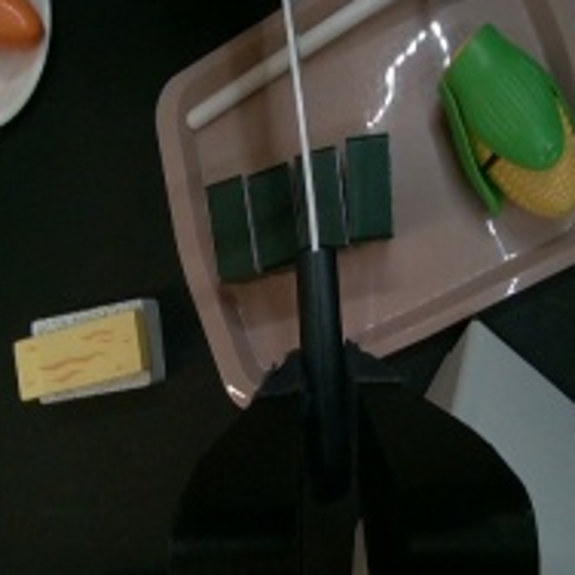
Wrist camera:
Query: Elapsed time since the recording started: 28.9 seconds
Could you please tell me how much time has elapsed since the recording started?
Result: 28.9 seconds have elapsed since the recording started.
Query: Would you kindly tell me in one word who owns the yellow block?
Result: Unknown
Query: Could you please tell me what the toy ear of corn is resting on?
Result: The toy corn is resting on the pinkish tray.
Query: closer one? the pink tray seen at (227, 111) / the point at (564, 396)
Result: the point at (564, 396)
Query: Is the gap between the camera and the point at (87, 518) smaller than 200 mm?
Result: no
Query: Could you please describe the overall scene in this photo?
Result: A black gripper holds a thin, light-coloured rod or blade with a black handle over a pinkish tray on a dark surface. The tray holds a row of dark green blocks, a pale stick and a toy ear of corn with green husks. Around it are a yellow block on a grey and white base, a white object at the lower right and part of a white dish with an orange item in the corner.
